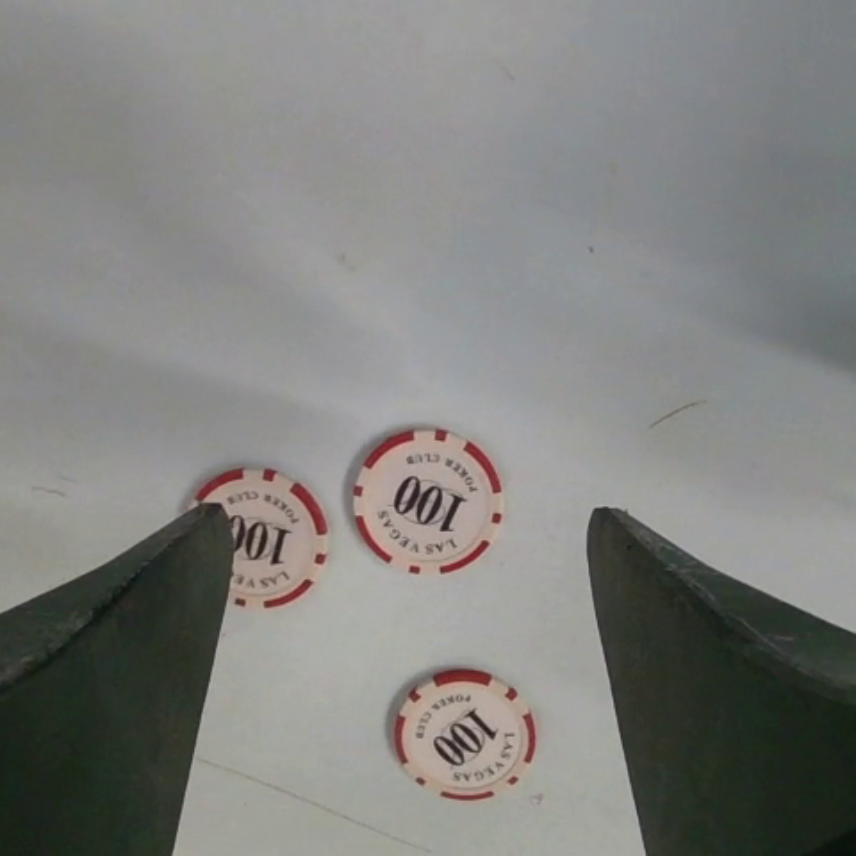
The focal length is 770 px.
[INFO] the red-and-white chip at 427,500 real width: 40mm
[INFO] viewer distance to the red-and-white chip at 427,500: 208mm
